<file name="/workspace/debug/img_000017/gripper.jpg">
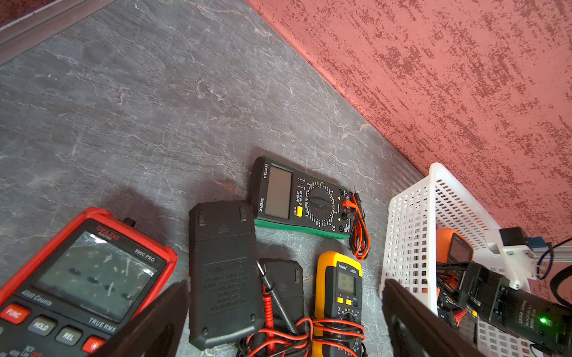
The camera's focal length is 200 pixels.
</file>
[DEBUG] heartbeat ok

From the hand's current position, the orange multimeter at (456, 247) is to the right.
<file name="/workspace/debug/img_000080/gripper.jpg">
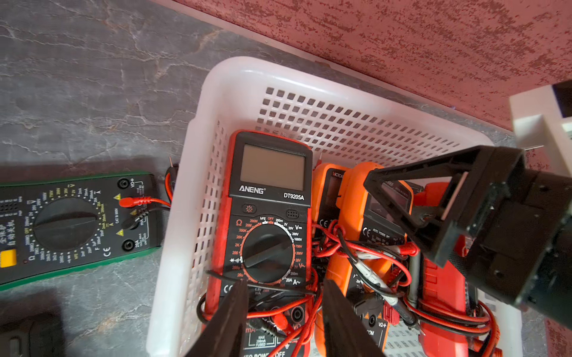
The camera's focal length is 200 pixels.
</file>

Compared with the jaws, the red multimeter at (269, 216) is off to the left.
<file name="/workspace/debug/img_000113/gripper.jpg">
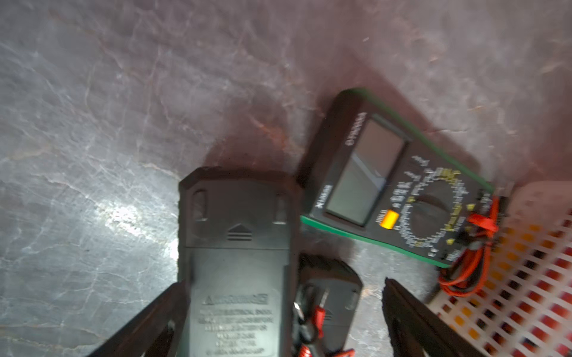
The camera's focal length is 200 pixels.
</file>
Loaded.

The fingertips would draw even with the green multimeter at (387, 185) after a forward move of 5.8 centimetres.
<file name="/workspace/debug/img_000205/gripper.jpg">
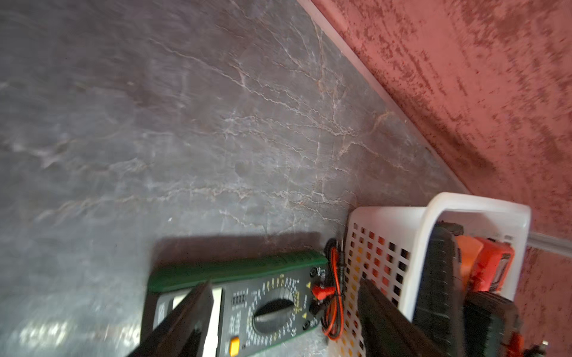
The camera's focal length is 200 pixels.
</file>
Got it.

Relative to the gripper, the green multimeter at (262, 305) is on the left.
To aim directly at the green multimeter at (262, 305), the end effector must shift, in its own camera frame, down.
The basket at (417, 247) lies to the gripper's right.
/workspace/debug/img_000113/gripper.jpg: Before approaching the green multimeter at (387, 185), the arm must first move 7.1 centimetres right and 2.0 centimetres up.
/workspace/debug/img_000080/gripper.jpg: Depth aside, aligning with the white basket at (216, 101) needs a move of 5.5 centimetres left and 6.5 centimetres up.
